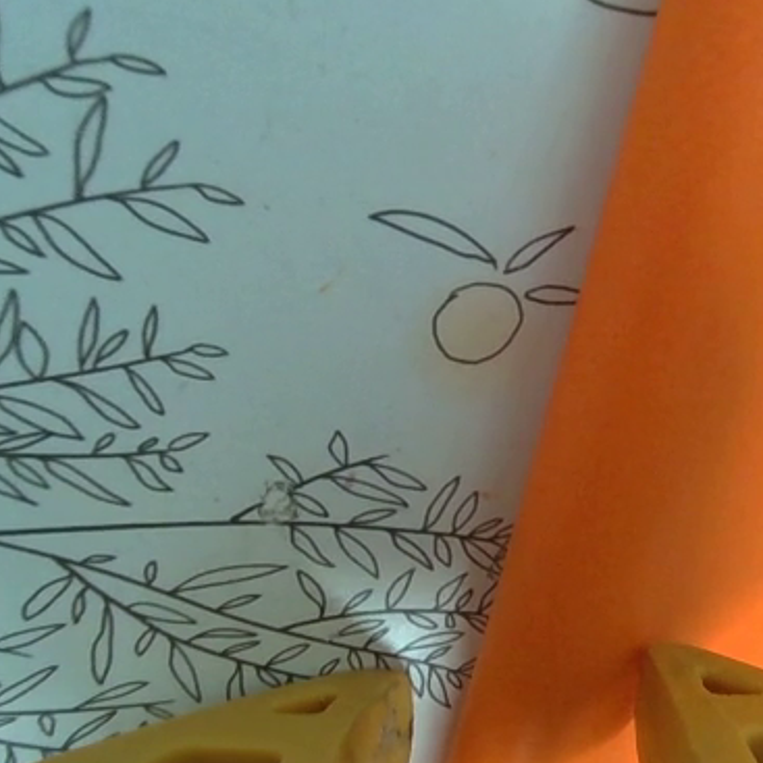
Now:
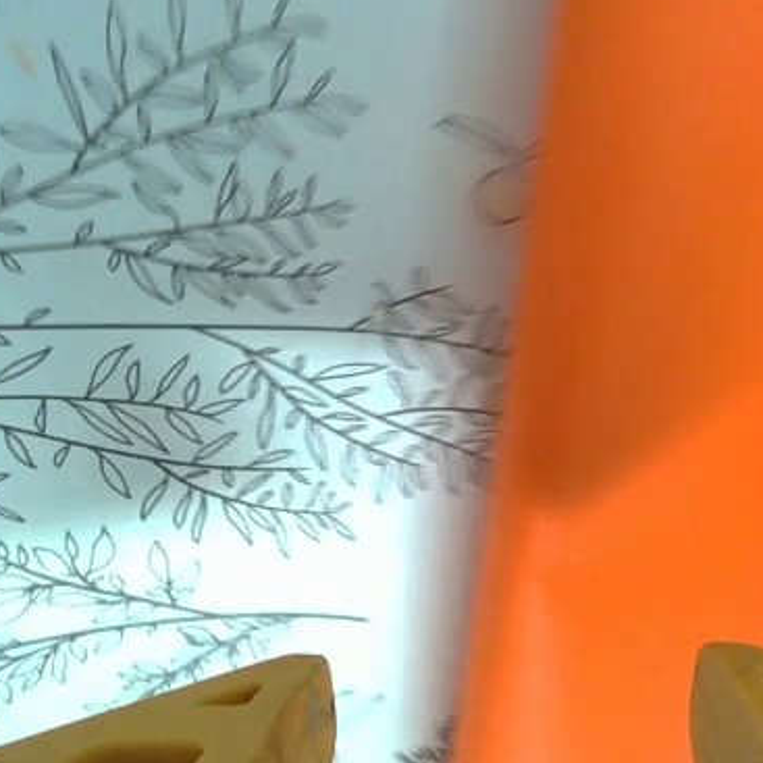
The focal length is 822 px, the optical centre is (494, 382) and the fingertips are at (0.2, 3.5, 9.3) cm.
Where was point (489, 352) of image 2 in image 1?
[449, 537]
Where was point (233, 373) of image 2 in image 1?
[43, 592]
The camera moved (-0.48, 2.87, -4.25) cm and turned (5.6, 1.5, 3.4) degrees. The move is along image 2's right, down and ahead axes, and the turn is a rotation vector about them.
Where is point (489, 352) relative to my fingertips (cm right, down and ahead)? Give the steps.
Same point in image 1: (449, 537)
Lens distortion: small
Corrected for the turn = (449, 537) rotated by (-5.6, -1.5, -3.4) degrees = (438, 625)
Shift in y = 625 - 352 = 273 px
Pixels from centre = 625 - 382 = 243 px
Depth = (focal length · move down - pixels from centre · move ahead) / shift = (822 · 2.87 - 243 · (-4.25)) / 273 = (2359.14 - (-1032.75)) / 273 = 3391.89 / 273 = 12.4 cm
Right of the camera = (x - centre x) · depth / focal length = (489 - 494) · 12.4 / 822 = -0.1 cm
Down from the camera = (y - centre y) · depth / focal length = (352 - 382) · 12.4 / 822 = -0.5 cm
From the fingertips = (right, down, depth) - fingertips = (-0.1, -0.5, 12.4) - (0.2, 3.5, 9.3) = (-0.3, -4.0, 3.1) cm
Is that point where the fingertips would close? no
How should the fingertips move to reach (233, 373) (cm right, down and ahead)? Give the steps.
Same point in image 1: (43, 592)
Lens distortion: small
Corrected for the turn = (43, 592) rotated by (-5.6, -1.5, -3.4) degrees = (16, 713)
Shift in y = 713 - 373 = 340 px
Pixels from centre = 713 - 382 = 331 px
Depth = (focal length · move down - pixels from centre · move ahead) / shift = (822 · 2.87 - 331 · (-4.25)) / 340 = (2359.14 - (-1406.75)) / 340 = 3765.89 / 340 = 11.1 cm
Right of the camera = (x - centre x) · depth / focal length = (233 - 494) · 11.1 / 822 = -3.5 cm
Down from the camera = (y - centre y) · depth / focal length = (373 - 382) · 11.1 / 822 = -0.1 cm
From the fingertips = (right, down, depth) - fingertips = (-3.5, -0.1, 11.1) - (0.2, 3.5, 9.3) = (-3.7, -3.6, 1.8) cm
Is that point where the fingertips would close? no
